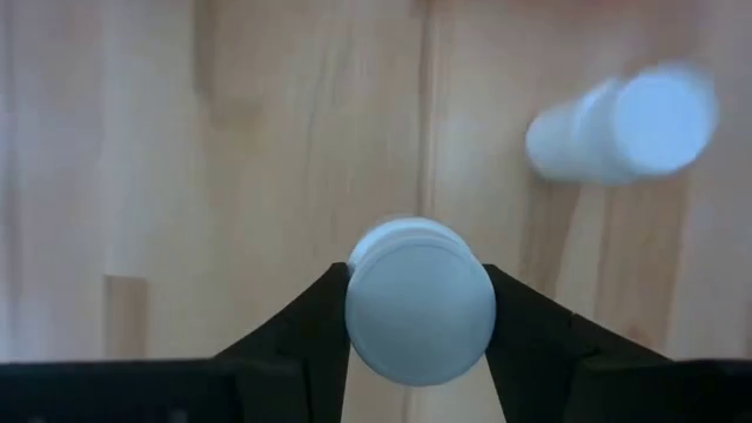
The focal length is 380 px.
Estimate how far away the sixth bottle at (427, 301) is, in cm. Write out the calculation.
True size ~ 3.5 cm
Edge pixels: (346, 301), (495, 301)
Apparent size = 495 - 346 = 149 px
Depth = focal length * true size / apparent size = 380 * 3.5 / 149 = 8.9 cm
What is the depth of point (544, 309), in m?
0.076
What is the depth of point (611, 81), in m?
0.208
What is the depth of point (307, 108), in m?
0.210
